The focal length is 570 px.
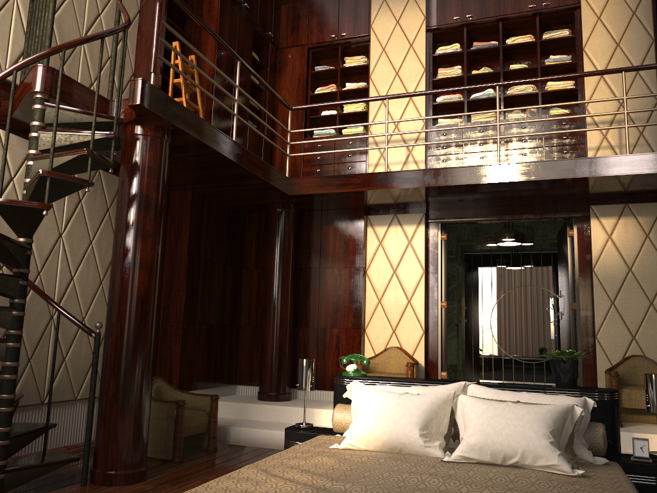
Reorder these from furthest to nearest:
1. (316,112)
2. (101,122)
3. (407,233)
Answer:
(316,112)
(407,233)
(101,122)

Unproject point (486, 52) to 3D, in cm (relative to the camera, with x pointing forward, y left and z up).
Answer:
(595, -165, 202)

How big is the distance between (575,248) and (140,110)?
3979mm

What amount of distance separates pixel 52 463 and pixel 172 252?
236 cm

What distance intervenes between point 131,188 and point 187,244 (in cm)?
163

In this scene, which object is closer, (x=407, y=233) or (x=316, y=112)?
(x=407, y=233)

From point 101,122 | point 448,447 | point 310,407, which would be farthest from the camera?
point 310,407

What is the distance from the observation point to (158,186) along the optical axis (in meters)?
3.65

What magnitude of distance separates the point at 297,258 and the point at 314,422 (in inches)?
68.5

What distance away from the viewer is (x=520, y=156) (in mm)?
5489

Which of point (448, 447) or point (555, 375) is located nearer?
point (448, 447)

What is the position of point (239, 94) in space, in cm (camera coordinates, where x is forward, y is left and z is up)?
(577, 90, 154)

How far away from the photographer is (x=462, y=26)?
5973mm

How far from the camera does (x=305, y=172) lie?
6240 millimetres

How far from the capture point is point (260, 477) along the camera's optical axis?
202 centimetres

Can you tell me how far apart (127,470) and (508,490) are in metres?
2.34

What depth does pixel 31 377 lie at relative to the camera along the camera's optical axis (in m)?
3.82

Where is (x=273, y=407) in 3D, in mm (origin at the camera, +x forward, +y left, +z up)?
(5078, 495, -1440)

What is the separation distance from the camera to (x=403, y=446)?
8.13 feet

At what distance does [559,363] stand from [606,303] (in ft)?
7.40

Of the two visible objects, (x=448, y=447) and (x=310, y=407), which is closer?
(x=448, y=447)

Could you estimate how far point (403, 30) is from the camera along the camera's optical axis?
607 centimetres

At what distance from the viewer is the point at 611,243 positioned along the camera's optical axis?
504 cm
